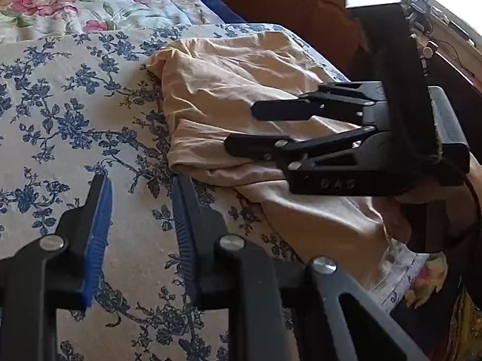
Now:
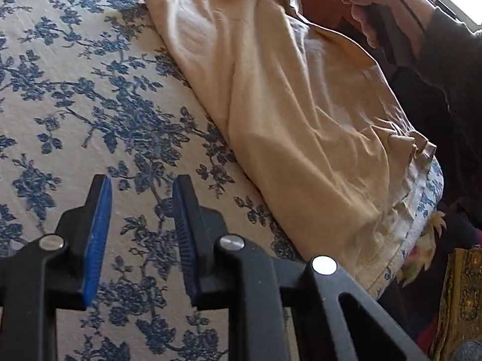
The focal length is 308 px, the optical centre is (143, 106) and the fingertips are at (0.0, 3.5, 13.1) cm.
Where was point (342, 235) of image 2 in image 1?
[352, 264]
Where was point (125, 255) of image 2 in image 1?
[169, 286]
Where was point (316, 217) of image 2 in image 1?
[329, 248]
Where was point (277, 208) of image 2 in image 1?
[296, 244]
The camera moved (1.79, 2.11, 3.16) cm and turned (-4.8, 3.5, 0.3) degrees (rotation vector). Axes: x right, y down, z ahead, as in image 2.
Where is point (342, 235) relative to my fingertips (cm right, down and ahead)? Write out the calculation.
Same point in image 1: (352, 264)
Lens distortion: too large to triangulate
Depth ~ 16.5 cm
Right of the camera ~ 13.7 cm
Down from the camera ~ 8.8 cm
From the fingertips = (right, down, depth) - fingertips = (13.7, 8.8, 16.5) - (0.0, 3.5, 13.1) = (13.7, 5.3, 3.4) cm
Would closing now pinch that exact spot? no
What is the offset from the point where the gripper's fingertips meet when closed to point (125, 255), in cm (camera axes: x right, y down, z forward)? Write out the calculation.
Same point in image 1: (169, 286)
Lens distortion: too large to triangulate
Depth ~ 16.8 cm
Right of the camera ~ -1.1 cm
Down from the camera ~ 8.9 cm
From the fingertips = (right, down, depth) - fingertips = (-1.1, 8.9, 16.8) - (0.0, 3.5, 13.1) = (-1.1, 5.4, 3.7) cm
Would closing now pinch that exact spot? no
